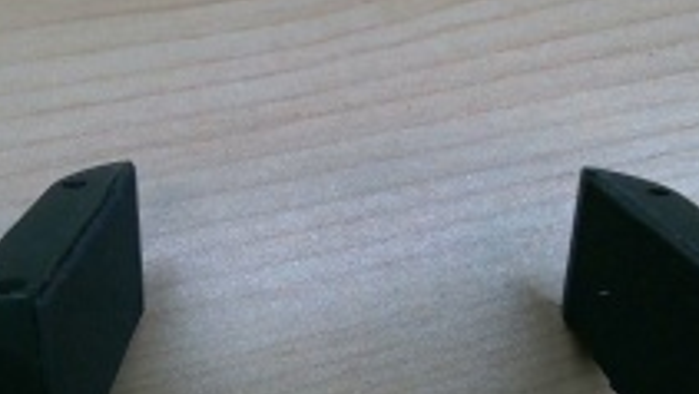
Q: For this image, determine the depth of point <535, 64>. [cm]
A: From the lens, point <535, 64> is about 13.6 centimetres away.
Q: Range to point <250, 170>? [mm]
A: The estimated depth of point <250, 170> from the camera is 121 millimetres.
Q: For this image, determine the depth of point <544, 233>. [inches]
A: The depth of point <544, 233> is 4.7 inches.
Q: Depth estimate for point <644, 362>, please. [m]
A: The z-distance from the camera to point <644, 362> is 0.085 metres.
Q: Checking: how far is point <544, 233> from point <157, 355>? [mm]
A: The estimated distance from point <157, 355> to point <544, 233> is 64 millimetres.
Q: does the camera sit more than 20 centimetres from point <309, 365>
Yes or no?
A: No
